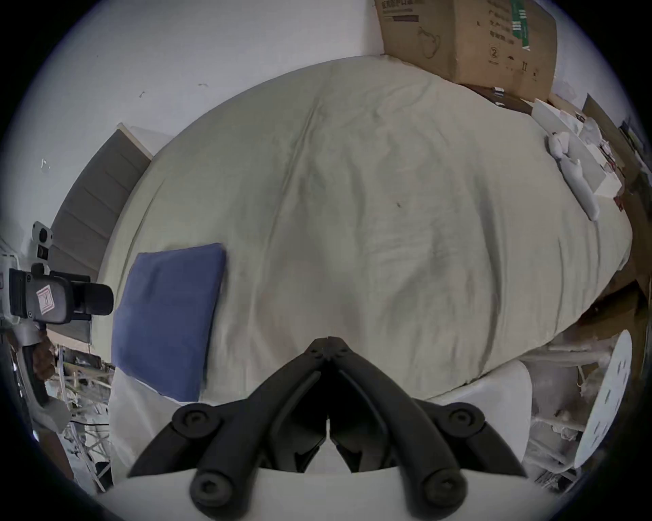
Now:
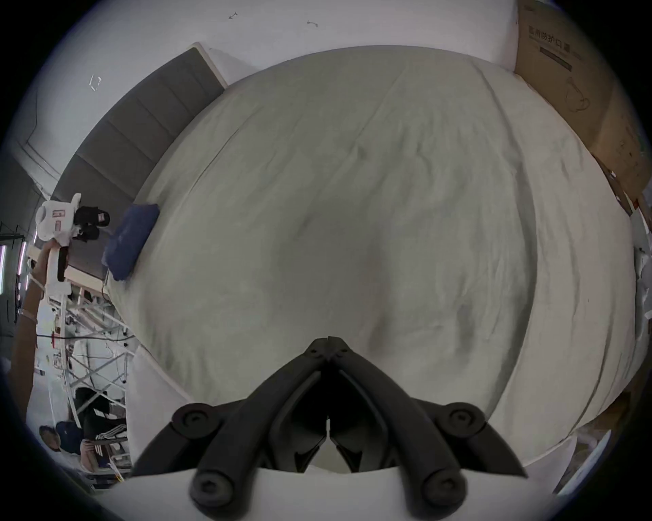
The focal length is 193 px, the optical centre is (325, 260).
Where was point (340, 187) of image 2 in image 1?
[184, 224]
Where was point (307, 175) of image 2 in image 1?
[173, 223]
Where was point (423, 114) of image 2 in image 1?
[240, 147]
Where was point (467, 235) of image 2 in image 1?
[234, 220]
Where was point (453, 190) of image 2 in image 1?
[234, 196]
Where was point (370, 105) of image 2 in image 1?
[213, 157]
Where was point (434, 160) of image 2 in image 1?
[231, 181]
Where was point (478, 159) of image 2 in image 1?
[262, 162]
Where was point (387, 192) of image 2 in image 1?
[201, 216]
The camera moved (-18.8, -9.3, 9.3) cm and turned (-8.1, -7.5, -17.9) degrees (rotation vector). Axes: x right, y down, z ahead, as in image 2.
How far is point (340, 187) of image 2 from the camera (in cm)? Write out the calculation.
In image 1: (184, 224)
Lens distortion: too large to triangulate
Estimated depth ≈ 19.1 cm
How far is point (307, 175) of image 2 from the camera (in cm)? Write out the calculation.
In image 1: (173, 223)
Lens distortion: too large to triangulate
Estimated depth ≈ 21.0 cm
